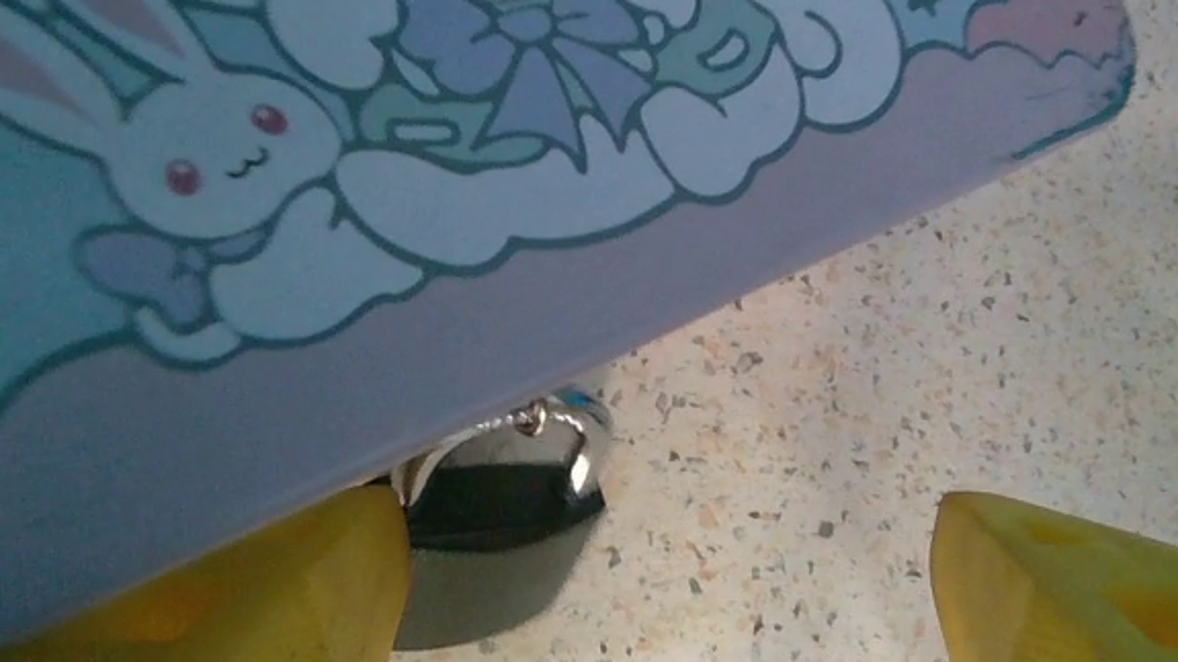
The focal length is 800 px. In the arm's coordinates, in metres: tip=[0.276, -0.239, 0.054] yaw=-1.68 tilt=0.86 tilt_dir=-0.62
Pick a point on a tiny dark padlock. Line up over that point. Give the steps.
Tiny dark padlock: pixel (502, 501)
Where the gripper would land: (573, 517)
Error right in the image ≈ -0.011 m
Error up in the image ≈ 0.003 m
Image right, in the arm's axes = (cos(yaw), sin(yaw)) = (cos(-1.68), sin(-1.68)) = (-0.109, -0.994)
Image up, in the arm's axes = (-sin(yaw), cos(yaw)) = (0.994, -0.109)
Move = error right · image right + error up · image up = -0.011 · (-0.109, -0.994) + 0.003 · (0.994, -0.109) = (0.004, 0.011) m
Goal = tip + move = (0.276, -0.239) + (0.004, 0.011) = (0.280, -0.228) m
Length of the move = √(0.004² + 0.011²) = 0.012 m
Already lined up (within 0.02 m)? 0.012 < 0.02, so yes
